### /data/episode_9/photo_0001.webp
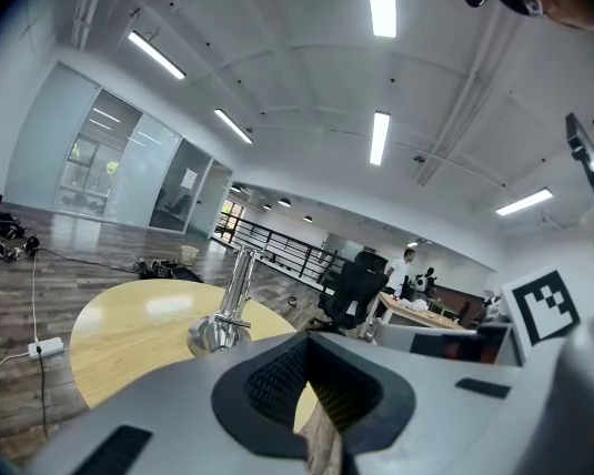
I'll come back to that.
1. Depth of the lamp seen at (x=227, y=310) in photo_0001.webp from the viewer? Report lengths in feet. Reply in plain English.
The camera's distance to the lamp seen at (x=227, y=310) in photo_0001.webp comes out to 1.1ft.
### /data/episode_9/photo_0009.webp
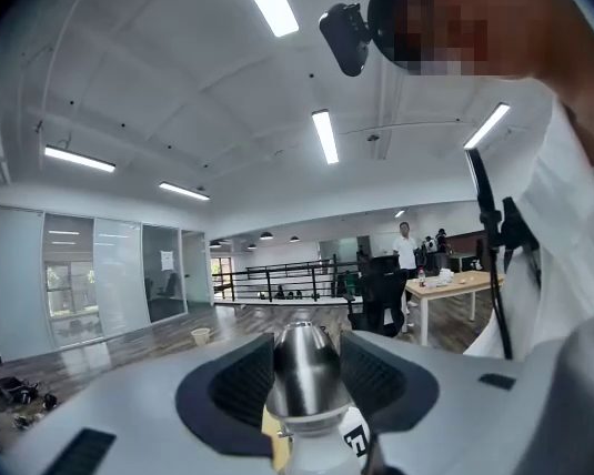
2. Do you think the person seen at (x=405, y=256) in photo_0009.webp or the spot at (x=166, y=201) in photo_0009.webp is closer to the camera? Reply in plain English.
Weighing the person seen at (x=405, y=256) in photo_0009.webp against the spot at (x=166, y=201) in photo_0009.webp for camera distance, the nearer is the person seen at (x=405, y=256) in photo_0009.webp.
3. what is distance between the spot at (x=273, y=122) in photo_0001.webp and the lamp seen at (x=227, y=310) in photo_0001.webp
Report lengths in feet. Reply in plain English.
The spot at (x=273, y=122) in photo_0001.webp and the lamp seen at (x=227, y=310) in photo_0001.webp are 16.5ft apart.
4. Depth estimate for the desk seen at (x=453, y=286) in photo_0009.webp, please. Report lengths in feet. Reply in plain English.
From the lens, the desk seen at (x=453, y=286) in photo_0009.webp is about 4.1ft away.
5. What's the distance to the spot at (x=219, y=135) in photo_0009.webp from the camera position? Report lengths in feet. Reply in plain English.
The z-distance from the camera to the spot at (x=219, y=135) in photo_0009.webp is 9.9ft.
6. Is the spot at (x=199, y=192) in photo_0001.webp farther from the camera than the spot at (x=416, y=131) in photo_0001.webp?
yes
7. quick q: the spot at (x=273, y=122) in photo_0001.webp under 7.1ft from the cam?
no
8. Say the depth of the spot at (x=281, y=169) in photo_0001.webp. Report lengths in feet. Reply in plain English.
The z-distance from the camera to the spot at (x=281, y=169) in photo_0001.webp is 15.4ft.
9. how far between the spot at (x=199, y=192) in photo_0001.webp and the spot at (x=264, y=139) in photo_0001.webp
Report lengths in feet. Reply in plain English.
The real-world distance between the spot at (x=199, y=192) in photo_0001.webp and the spot at (x=264, y=139) in photo_0001.webp is approximately 8.3ft.
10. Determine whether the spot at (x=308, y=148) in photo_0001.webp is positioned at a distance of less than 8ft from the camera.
no
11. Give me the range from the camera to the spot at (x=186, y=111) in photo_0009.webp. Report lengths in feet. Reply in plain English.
The camera's distance to the spot at (x=186, y=111) in photo_0009.webp comes out to 7.4ft.
